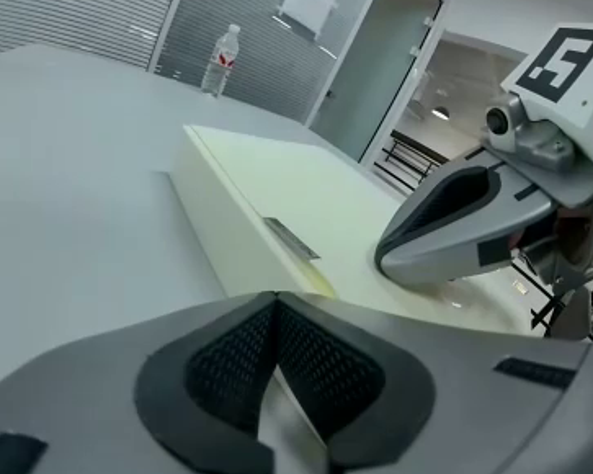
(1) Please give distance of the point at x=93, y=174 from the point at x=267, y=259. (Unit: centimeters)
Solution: approx 16.8cm
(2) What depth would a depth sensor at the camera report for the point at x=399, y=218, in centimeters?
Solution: I'd estimate 16.1cm.
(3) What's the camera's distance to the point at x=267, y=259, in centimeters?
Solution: Around 14.5cm.
